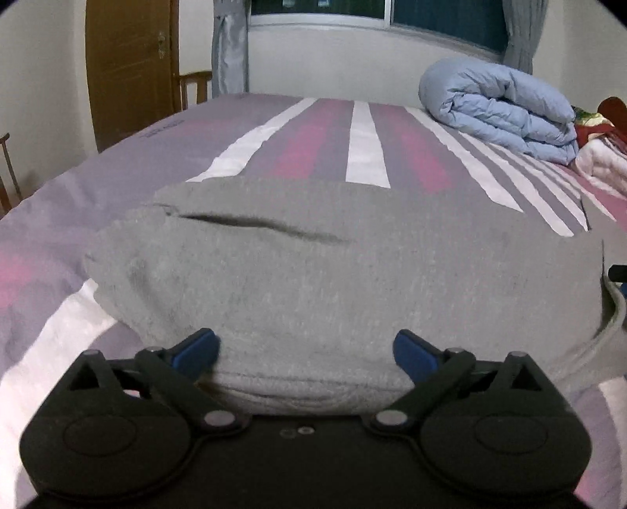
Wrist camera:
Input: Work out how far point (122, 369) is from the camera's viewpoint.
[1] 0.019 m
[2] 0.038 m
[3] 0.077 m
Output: 3
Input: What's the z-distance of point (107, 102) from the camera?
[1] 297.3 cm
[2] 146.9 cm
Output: 2
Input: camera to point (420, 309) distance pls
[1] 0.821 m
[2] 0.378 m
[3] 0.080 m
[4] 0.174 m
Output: 4
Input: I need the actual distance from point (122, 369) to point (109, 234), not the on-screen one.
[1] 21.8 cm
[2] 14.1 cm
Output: 2
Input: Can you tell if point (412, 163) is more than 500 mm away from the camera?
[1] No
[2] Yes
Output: 1
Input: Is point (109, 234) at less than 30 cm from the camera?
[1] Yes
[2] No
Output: 1
